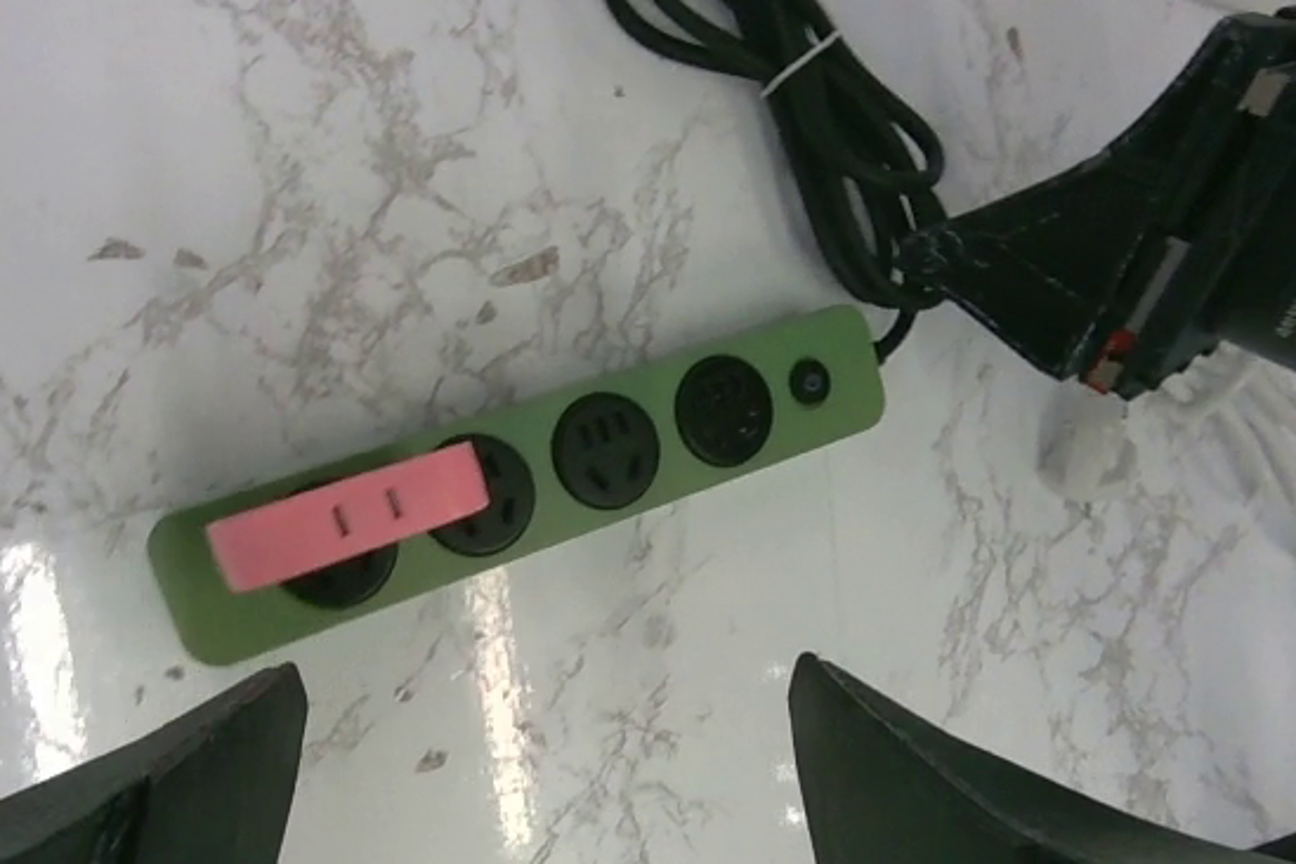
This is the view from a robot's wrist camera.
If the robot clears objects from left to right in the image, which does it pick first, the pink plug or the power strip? The pink plug.
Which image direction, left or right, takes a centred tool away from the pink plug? Right.
